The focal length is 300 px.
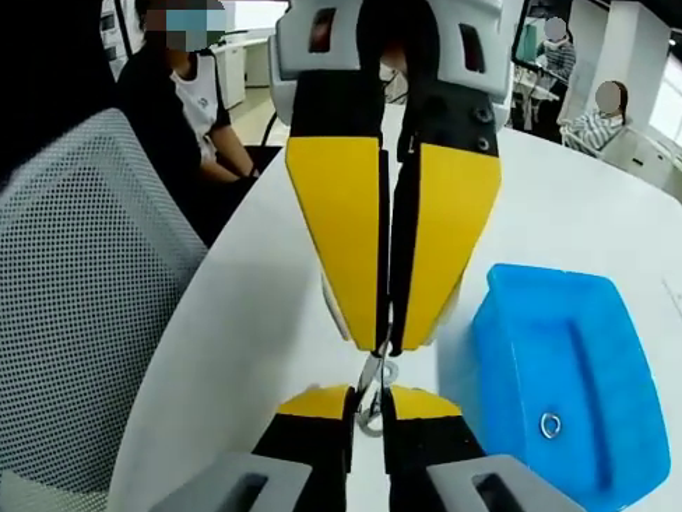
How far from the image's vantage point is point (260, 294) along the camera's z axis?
0.706 feet

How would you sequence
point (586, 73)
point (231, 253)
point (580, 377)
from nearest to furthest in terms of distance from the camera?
point (580, 377)
point (231, 253)
point (586, 73)

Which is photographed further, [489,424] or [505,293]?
[505,293]

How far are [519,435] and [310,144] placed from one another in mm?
146

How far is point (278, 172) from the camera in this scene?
34.2cm

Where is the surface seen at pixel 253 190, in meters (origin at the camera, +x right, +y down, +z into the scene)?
(-0.098, -0.072, 0.314)

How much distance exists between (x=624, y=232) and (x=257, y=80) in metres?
4.217

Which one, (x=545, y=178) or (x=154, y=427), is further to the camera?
(x=545, y=178)

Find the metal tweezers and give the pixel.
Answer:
(372,395)

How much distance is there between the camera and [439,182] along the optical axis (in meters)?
0.060

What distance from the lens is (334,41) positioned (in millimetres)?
67

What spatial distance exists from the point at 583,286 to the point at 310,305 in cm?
20.8

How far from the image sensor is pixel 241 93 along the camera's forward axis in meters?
2.928

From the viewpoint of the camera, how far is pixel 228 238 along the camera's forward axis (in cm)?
25.7

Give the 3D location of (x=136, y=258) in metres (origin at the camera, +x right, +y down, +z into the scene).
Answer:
(-0.162, 0.002, 0.193)

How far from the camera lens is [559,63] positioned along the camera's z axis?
4.709ft

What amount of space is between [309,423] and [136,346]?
0.610 ft

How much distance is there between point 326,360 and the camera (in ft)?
0.590
